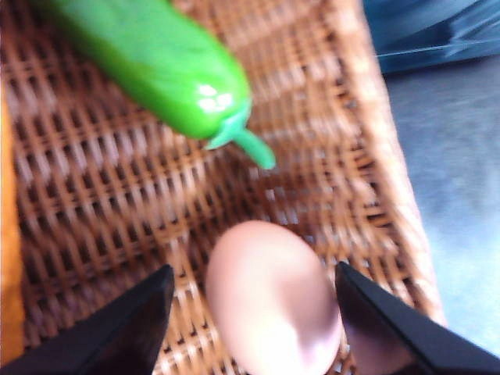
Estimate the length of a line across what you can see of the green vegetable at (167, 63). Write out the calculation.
Real size ≈ 3.1 cm
Opposite edges: (137, 103), (197, 24)
Apparent size = sqrt((197 - 137)^2 + (103 - 24)^2) = 99 px
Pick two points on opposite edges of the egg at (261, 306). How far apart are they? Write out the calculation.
Real size ≈ 4.1 cm
Opposite edges: (215, 324), (329, 280)
Apparent size = sqrt((329 - 215)^2 + (324 - 280)^2) = 122 px
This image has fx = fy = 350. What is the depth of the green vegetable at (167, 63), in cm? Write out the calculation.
Distance = focal length * real size / apparent size = 350 * 3.1 / 99 = 11.0 cm
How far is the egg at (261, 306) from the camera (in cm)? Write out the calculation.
Distance = focal length * real size / apparent size = 350 * 4.1 / 122 = 11.8 cm
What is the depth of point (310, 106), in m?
0.124
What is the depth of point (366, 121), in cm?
11.7
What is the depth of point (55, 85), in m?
0.118
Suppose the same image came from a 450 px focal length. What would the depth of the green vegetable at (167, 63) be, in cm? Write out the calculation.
Distance = focal length * real size / apparent size = 450 * 3.1 / 99 = 14.1 cm
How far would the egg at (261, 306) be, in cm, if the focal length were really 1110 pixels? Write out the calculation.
Distance = focal length * real size / apparent size = 1110 * 4.1 / 122 = 37.3 cm
